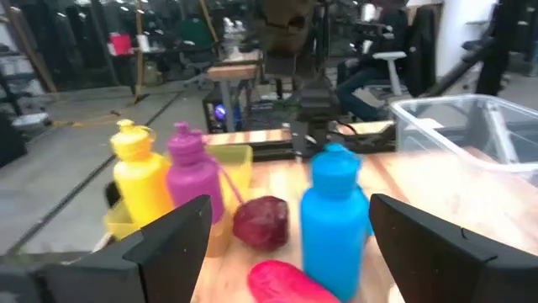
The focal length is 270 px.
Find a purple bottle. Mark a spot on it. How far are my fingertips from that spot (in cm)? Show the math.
Where the fingertips would meet: at (296, 201), depth ≈ 11.0 cm
Purple bottle: at (193, 172), depth ≈ 35.7 cm
Forward = object depth − fingertip depth = 35.7 − 11.0 = 24.7 cm
Right of the fingertips ≈ -11.1 cm
Down from the fingertips ≈ 0.6 cm
Distance = √(forward² + right² + down²) = √(24.7² + (-11.1)² + 0.6²) = 27.1 cm
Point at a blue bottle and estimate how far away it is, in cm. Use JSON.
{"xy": [334, 215], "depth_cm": 26.3}
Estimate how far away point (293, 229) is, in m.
0.45
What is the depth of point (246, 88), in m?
2.83
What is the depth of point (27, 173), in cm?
259.7
